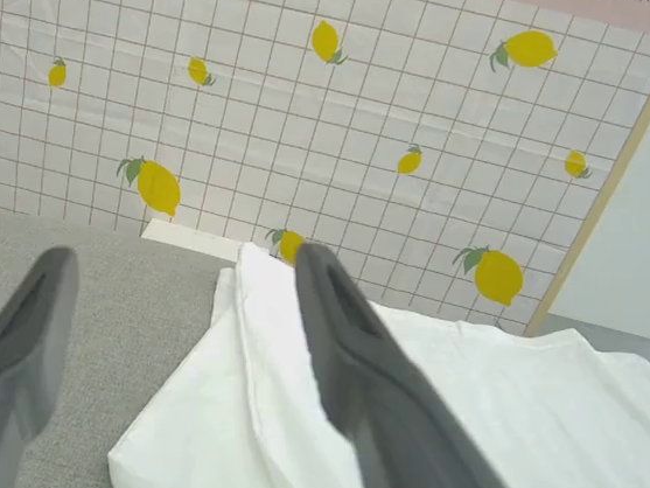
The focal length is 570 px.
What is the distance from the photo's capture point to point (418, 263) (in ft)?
3.462

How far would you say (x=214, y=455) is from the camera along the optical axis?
29.1cm

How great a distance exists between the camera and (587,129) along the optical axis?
972 mm

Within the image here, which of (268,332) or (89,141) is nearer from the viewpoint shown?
(268,332)

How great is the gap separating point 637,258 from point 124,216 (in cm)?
98.6

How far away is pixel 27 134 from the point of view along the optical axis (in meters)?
0.921

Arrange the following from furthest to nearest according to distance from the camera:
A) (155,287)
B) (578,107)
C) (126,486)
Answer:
(578,107), (155,287), (126,486)

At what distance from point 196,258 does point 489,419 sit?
0.244 meters

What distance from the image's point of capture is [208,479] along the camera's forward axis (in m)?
0.278

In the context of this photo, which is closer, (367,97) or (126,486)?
(126,486)

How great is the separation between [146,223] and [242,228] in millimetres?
174

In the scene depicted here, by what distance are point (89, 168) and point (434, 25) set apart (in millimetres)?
598

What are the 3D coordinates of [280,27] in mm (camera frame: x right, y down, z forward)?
(-66, -331, 878)

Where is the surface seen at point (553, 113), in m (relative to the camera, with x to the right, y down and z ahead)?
(0.329, -0.196, 0.960)

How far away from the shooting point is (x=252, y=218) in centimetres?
101.0

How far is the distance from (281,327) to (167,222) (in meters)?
0.650

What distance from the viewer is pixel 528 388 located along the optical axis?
450 millimetres

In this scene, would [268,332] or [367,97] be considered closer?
[268,332]

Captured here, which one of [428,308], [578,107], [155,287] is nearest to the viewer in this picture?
[155,287]

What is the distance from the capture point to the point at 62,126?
0.918 m

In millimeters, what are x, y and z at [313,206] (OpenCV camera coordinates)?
(-22, -66, 1005)

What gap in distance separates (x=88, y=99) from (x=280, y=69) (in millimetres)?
324

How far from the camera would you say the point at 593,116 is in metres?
0.963
